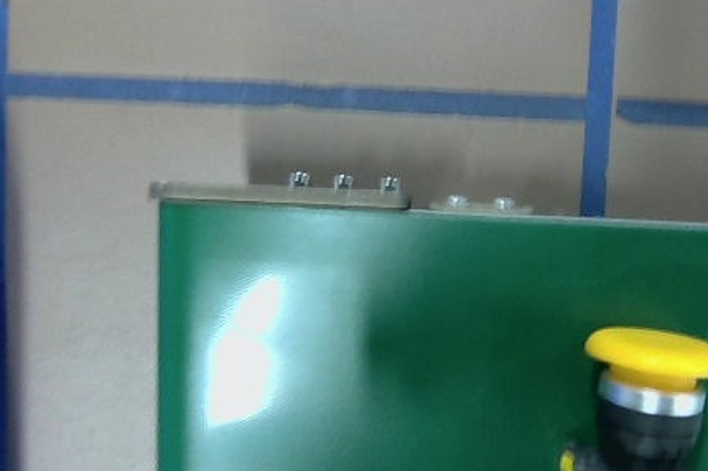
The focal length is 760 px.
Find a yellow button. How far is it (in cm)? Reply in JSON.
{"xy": [642, 356], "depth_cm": 22.8}
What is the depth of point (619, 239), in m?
0.235
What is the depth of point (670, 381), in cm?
22.8
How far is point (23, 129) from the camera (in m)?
0.305
